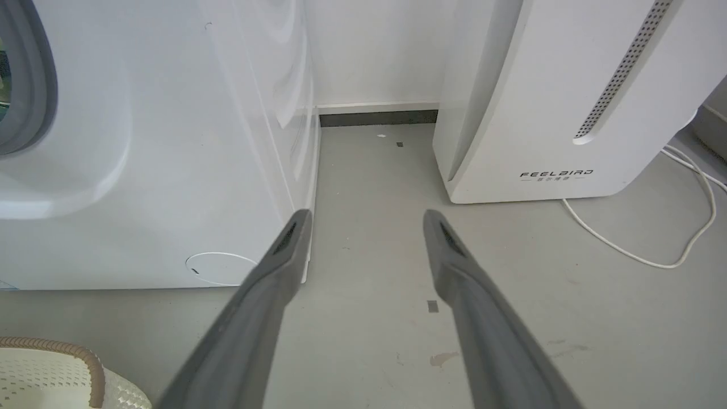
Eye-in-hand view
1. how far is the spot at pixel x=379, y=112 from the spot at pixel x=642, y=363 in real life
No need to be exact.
My estimate is 78 cm.
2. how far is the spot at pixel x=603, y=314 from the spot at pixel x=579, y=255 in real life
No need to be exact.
My estimate is 12 cm.
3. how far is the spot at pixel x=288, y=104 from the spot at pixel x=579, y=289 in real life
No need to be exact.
My estimate is 59 cm.
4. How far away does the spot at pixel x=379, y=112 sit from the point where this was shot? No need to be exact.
About 84 cm.
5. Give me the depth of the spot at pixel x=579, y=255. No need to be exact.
Roughly 54 cm.
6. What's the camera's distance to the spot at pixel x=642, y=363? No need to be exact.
It's roughly 41 cm from the lens.
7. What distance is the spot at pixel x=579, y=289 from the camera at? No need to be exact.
The camera is 49 cm from the spot at pixel x=579, y=289.
